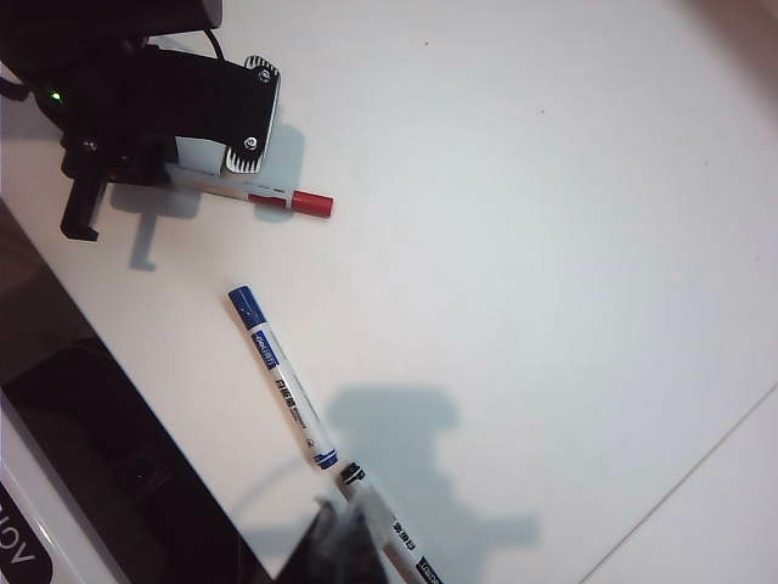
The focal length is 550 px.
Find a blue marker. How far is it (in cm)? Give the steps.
Position in the image: (317, 443)
Opposite edges: (235, 289), (329, 466)
Span in the image = √((329 − 235)² + (466 − 289)²) = 200 px
Real span ≈ 14.3 cm
Depth = focal length × real span ÷ span in the image = 550 × 14.3 ÷ 200 = 39.3 cm
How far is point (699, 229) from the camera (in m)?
0.491
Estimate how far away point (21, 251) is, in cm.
123.0
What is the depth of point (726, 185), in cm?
50.5
